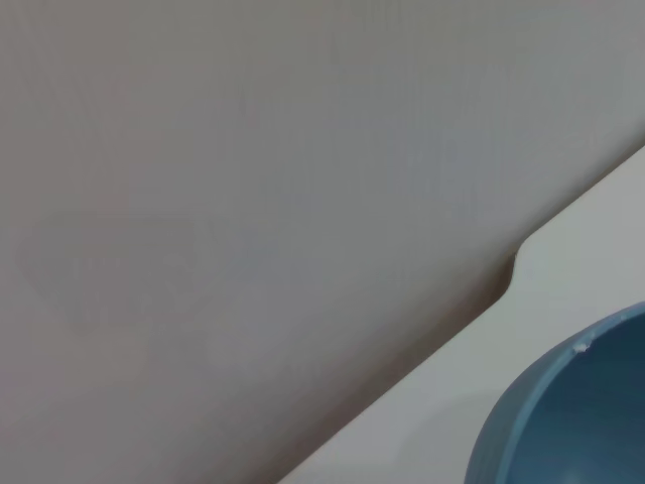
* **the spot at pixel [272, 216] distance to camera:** 29.1 centimeters
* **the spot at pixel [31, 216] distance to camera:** 21.6 centimeters
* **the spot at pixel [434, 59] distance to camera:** 30.2 centimeters
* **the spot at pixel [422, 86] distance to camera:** 30.7 centimeters
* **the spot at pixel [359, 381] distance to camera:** 43.8 centimeters
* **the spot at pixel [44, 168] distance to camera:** 21.0 centimeters
